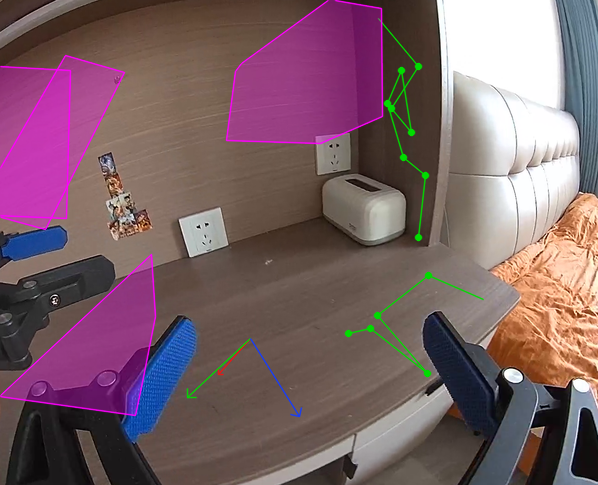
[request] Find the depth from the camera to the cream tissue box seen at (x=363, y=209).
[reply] 19.0 inches
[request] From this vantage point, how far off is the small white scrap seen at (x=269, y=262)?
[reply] 19.8 inches
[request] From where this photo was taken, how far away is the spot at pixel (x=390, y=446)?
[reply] 17.9 inches
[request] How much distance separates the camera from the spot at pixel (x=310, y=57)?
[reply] 18.4 inches
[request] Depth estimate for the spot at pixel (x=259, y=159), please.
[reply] 20.6 inches
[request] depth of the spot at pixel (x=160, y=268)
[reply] 20.1 inches
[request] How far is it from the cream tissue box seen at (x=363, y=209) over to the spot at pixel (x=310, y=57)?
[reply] 12.6 inches
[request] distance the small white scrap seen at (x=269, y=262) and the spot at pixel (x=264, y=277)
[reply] 1.9 inches
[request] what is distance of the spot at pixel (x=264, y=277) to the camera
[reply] 18.2 inches
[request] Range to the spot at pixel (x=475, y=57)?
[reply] 23.9 inches
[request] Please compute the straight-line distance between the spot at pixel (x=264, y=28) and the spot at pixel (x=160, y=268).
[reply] 19.8 inches
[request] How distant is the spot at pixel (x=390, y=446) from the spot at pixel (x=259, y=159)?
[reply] 25.6 inches
